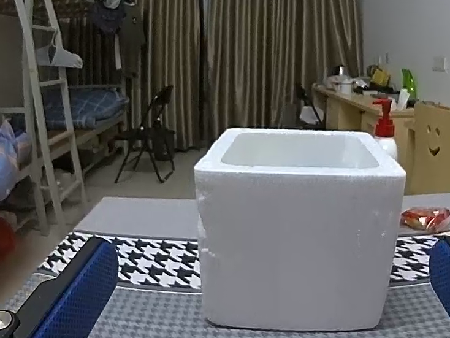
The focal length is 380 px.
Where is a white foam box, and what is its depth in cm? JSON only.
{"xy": [298, 212], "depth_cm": 29.7}
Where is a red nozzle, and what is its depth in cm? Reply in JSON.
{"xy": [384, 129], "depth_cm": 50.6}
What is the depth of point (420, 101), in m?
2.648
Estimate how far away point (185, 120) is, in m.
3.929
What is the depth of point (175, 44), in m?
3.814
